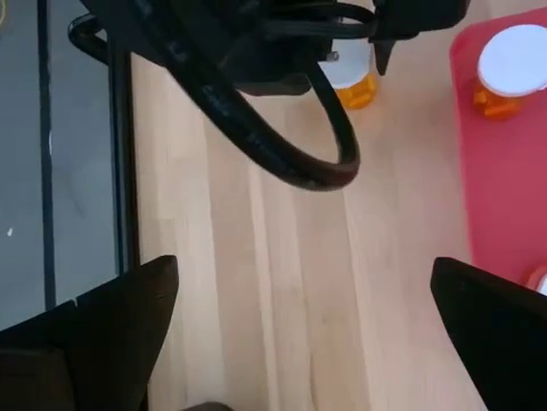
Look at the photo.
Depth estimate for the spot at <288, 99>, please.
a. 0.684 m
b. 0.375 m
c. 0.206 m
b. 0.375 m
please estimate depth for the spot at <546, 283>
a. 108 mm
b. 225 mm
b. 225 mm
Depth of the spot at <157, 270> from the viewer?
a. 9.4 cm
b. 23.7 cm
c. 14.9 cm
a. 9.4 cm
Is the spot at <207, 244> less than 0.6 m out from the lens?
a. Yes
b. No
a. Yes
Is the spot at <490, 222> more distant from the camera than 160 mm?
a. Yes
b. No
a. Yes
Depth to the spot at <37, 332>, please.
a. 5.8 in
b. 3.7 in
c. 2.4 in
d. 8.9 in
c. 2.4 in
